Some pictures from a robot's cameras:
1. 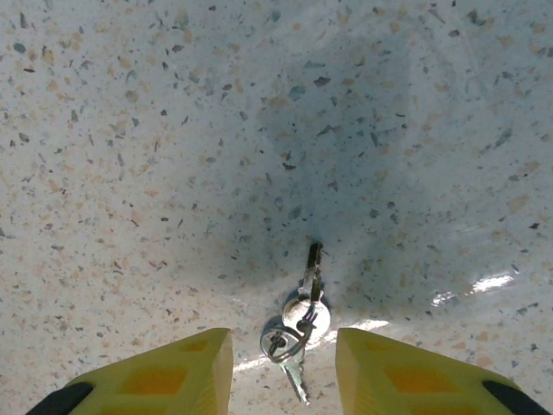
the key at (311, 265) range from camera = 10.0 cm
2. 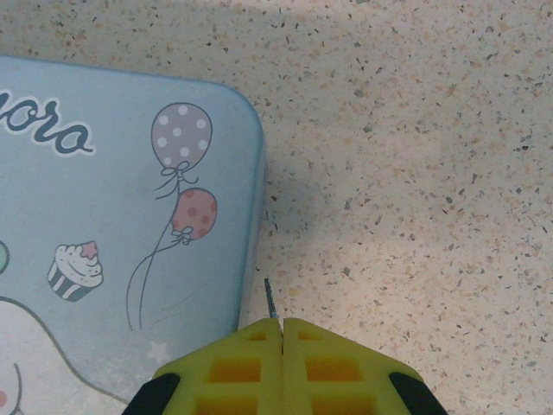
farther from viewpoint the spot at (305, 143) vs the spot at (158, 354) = the spot at (305, 143)
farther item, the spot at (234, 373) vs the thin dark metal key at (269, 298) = the thin dark metal key at (269, 298)
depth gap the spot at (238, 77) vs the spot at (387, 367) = 9.4 cm
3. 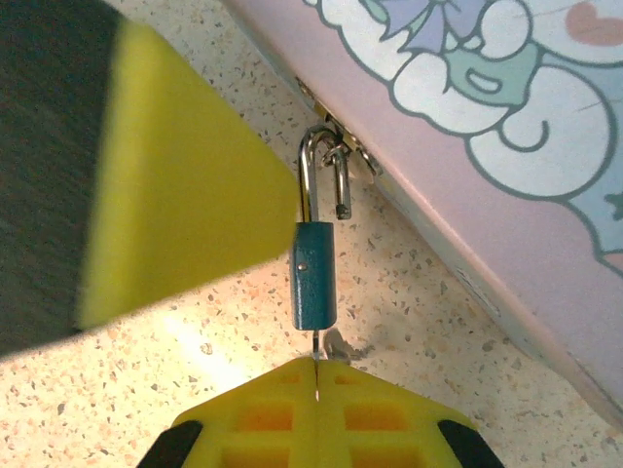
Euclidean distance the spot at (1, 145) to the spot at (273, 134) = 12.3 cm
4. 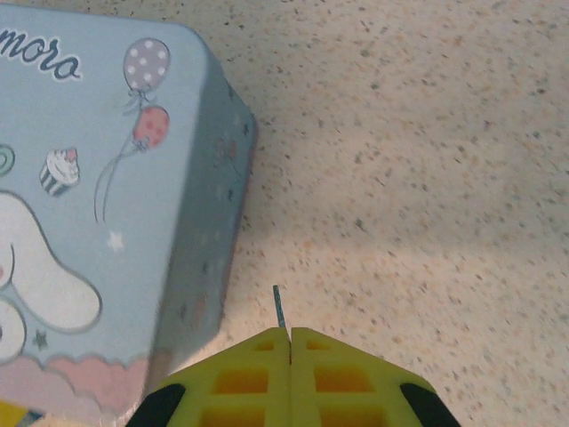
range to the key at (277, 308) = 17.2 cm
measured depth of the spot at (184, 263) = 11.6 cm
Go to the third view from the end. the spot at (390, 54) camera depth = 15.8 cm
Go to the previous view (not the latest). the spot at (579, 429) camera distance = 11.5 cm
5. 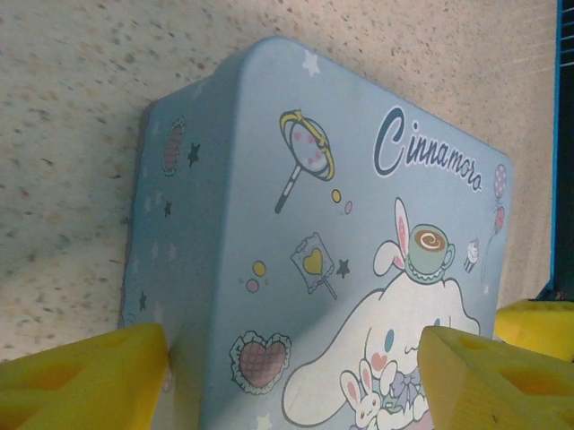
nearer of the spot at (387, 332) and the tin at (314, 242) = the tin at (314, 242)
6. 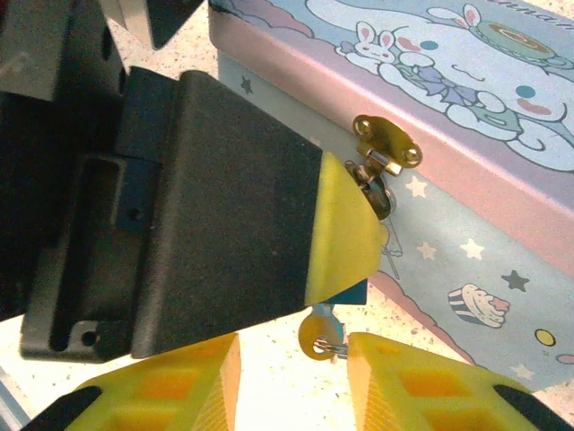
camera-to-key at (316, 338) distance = 10.7 cm
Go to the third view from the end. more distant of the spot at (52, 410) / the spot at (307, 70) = the spot at (307, 70)
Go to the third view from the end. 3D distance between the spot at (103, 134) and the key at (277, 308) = 10.9 cm
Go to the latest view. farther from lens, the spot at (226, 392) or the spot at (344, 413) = the spot at (344, 413)
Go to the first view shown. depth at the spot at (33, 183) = 10.9 cm
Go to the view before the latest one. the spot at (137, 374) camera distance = 7.8 cm
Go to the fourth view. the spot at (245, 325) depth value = 17.6 cm
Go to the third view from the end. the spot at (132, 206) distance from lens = 10.6 cm
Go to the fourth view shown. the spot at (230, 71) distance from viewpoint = 18.2 cm
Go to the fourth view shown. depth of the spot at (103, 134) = 10.8 cm
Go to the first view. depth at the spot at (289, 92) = 8.8 cm
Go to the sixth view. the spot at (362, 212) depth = 8.8 cm
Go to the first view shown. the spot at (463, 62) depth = 8.0 cm
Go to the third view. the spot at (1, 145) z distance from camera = 3.7 cm
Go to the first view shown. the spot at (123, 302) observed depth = 11.6 cm
